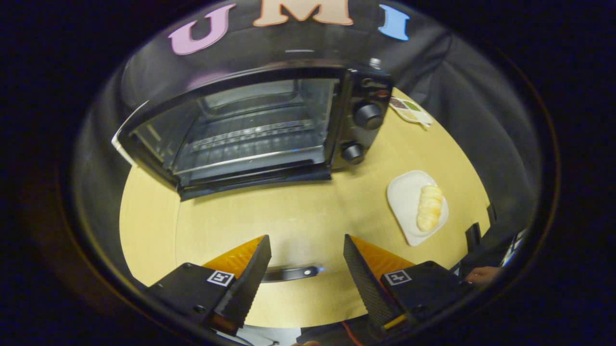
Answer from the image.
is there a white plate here Yes
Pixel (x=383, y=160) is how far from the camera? 30.6 centimetres
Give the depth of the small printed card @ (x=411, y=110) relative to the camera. 41.3 centimetres
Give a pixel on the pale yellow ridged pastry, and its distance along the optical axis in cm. (x=429, y=207), 22.7 centimetres
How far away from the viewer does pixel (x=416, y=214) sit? 23.5 centimetres
